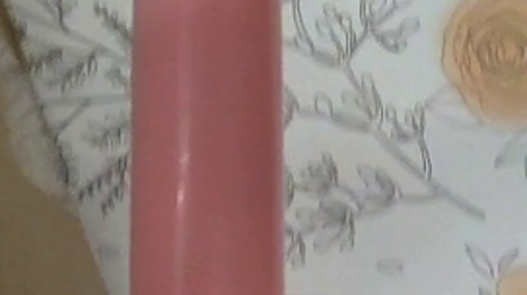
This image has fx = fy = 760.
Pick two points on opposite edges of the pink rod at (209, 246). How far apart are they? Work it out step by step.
Real size ≈ 1.3 cm
Endpoints: (132, 245), (280, 247)
Size in the image = √((280 - 132)² + (247 - 245)²) = 148 px
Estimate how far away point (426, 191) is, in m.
0.208
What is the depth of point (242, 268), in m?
0.063
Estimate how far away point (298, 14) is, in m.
0.212
